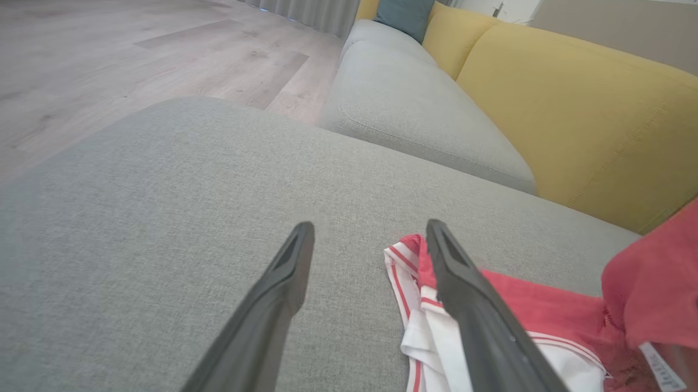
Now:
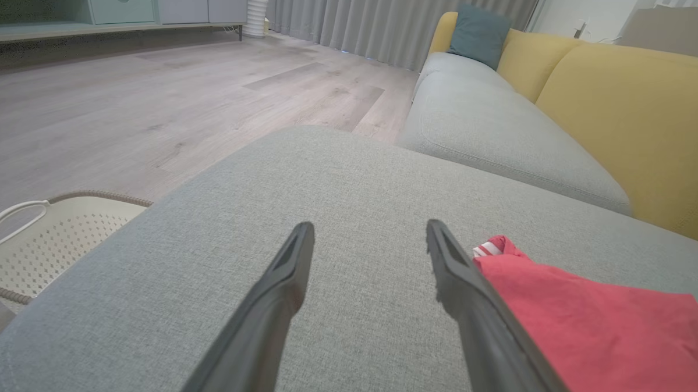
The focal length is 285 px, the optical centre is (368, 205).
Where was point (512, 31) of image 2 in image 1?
[436, 4]
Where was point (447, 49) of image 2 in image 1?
[374, 17]
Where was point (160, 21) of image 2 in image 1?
out of view
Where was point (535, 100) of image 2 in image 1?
[456, 77]
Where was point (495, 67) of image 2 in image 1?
[420, 40]
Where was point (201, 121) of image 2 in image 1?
[75, 87]
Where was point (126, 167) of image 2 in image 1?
out of view
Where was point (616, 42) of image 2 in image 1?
[529, 24]
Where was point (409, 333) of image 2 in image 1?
[303, 367]
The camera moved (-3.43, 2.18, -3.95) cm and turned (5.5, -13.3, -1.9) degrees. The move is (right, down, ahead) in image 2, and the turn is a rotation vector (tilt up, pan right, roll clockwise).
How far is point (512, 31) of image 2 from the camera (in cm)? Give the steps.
Match in image 1: (436, 4)
Lens distortion: small
With the camera's turn undone = (436, 4) rotated by (-5.5, 13.3, 1.9) degrees = (511, 31)
Disparity in x = 511 - 512 = -1 px, too small to triangulate
Depth ≈ 246.5 cm
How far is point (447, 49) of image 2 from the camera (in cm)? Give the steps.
Match in image 1: (374, 17)
Lens distortion: small
With the camera's turn undone = (374, 17) rotated by (-5.5, 13.3, 1.9) degrees = (445, 50)
Disparity in x = 445 - 447 = -2 px, too small to triangulate
Depth ≈ 253.8 cm
